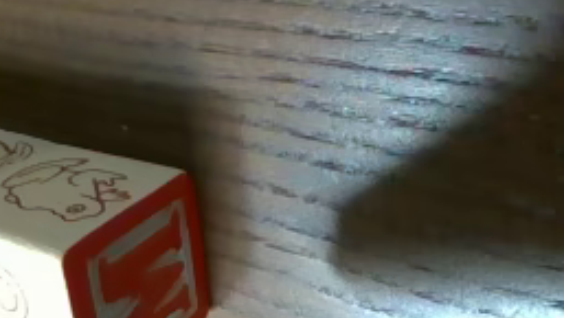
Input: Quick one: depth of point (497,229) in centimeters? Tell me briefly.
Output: About 9.1 centimetres from the camera.
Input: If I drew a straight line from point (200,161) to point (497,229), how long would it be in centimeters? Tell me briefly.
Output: The distance is about 4.5 centimetres.
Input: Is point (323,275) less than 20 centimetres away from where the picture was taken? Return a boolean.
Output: true
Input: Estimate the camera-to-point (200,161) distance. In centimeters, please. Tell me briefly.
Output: That's 11.1 centimetres.
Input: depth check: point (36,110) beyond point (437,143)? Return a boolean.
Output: true
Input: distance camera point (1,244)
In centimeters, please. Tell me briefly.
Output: Close to 9.8 centimetres.
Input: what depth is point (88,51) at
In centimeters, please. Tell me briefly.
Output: Maybe 11.5 centimetres.
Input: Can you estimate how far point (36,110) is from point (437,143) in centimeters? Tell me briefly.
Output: That's roughly 7.5 centimetres.
